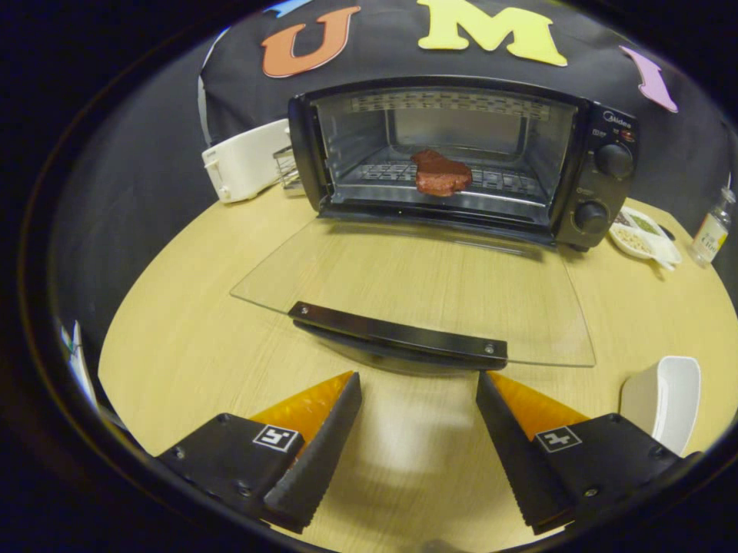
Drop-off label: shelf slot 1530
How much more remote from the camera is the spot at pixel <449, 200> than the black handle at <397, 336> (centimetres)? 11.6 centimeters
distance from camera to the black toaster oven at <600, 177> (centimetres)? 12.5 centimeters
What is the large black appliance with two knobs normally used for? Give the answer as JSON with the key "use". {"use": "heating, toasting or baking food"}
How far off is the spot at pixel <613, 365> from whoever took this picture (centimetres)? 10.9 centimeters
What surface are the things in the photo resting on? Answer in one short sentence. They are resting on a light wood-coloured table.
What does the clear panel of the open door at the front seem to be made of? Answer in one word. Glass
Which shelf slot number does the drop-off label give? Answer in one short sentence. The label gives shelf slot 1530.
